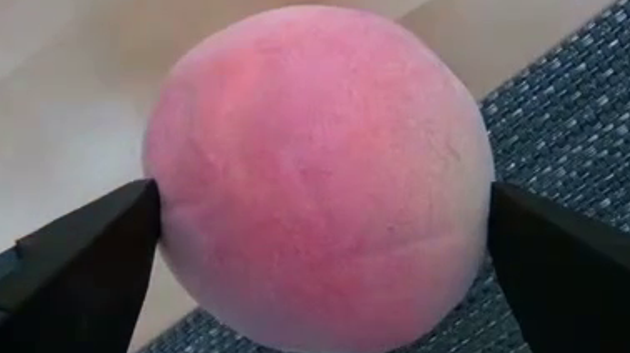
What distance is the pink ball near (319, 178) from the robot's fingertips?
I estimate 1.6 cm.
